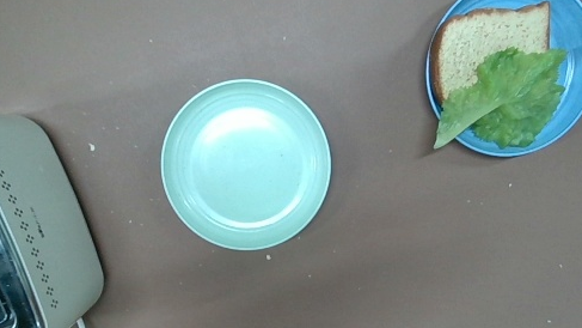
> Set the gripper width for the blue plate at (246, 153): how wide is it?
Roughly 198 millimetres.
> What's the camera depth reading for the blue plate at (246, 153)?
557 millimetres or so.
